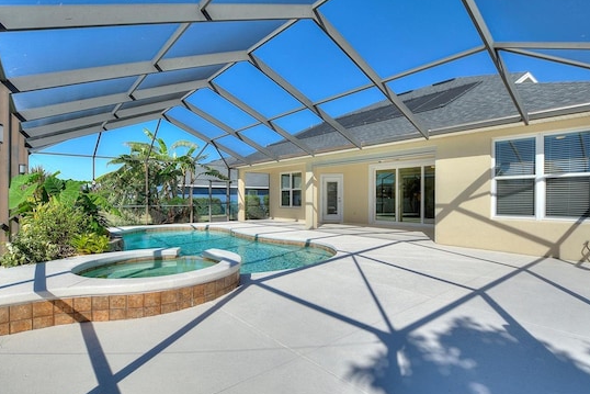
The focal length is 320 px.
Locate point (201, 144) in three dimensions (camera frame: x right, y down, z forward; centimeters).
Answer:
(-483, -273, 1683)

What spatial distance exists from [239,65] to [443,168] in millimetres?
6332

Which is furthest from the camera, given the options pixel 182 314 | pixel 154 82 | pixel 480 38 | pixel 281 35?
pixel 154 82

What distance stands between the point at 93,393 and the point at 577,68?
8.24 metres

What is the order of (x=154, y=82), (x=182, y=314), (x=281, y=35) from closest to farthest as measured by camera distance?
1. (x=182, y=314)
2. (x=281, y=35)
3. (x=154, y=82)

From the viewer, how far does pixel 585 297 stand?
4394mm

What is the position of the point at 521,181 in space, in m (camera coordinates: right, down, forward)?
(5.55, -0.38, 7.64)

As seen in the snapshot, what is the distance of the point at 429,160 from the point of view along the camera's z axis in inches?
500

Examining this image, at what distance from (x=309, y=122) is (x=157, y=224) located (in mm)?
9422

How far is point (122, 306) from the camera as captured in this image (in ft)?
12.8

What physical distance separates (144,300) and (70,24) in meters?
3.72

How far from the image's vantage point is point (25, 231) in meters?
5.70

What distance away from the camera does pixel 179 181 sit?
17301 mm

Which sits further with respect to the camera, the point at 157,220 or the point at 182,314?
the point at 157,220

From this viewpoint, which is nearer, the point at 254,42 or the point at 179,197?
the point at 254,42

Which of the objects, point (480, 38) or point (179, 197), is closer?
point (480, 38)

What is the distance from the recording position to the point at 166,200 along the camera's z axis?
53.8ft

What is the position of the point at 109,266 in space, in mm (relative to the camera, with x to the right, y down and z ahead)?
(-3217, 1197, 5723)

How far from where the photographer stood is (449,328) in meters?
3.47

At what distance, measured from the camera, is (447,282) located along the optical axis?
17.2 feet

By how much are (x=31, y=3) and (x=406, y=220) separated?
1315cm

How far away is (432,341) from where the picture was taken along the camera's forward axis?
10.4 feet

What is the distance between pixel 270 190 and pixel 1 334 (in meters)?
16.0
